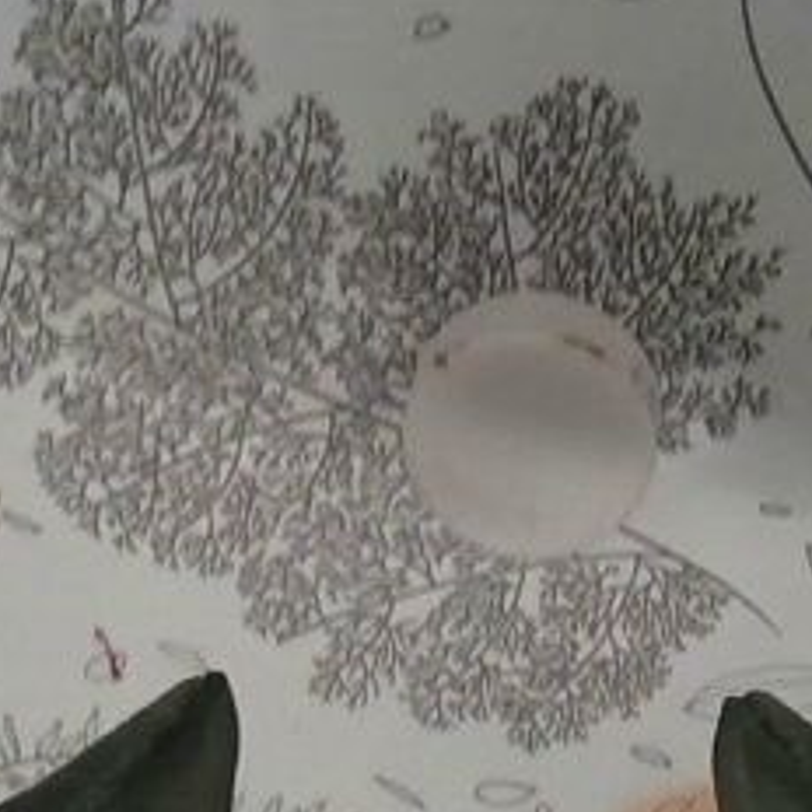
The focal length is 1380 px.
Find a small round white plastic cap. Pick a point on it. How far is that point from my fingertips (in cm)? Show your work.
Where the fingertips would meet: at (470, 711), depth ≈ 14.9 cm
Small round white plastic cap: at (533, 418), depth ≈ 16.8 cm
Forward = object depth − fingertip depth = 16.8 − 14.9 = 1.9 cm
Right of the fingertips ≈ 0.7 cm
Down from the fingertips ≈ -3.3 cm
Distance = √(forward² + right² + down²) = √(1.9² + 0.7² + (-3.3)²) = 3.9 cm
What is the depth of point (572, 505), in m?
0.174
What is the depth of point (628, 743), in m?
0.192
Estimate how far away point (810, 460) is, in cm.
16.7
